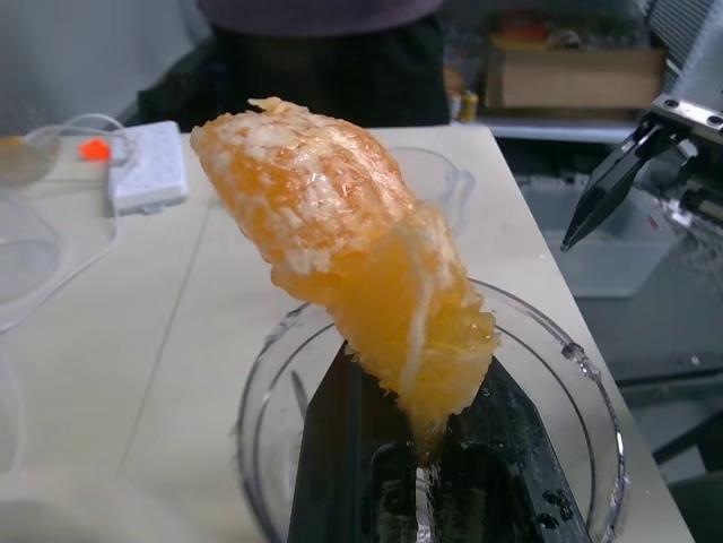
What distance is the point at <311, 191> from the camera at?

about 7.1 cm

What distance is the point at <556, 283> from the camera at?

about 43.9 cm

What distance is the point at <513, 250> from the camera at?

about 47.3 cm

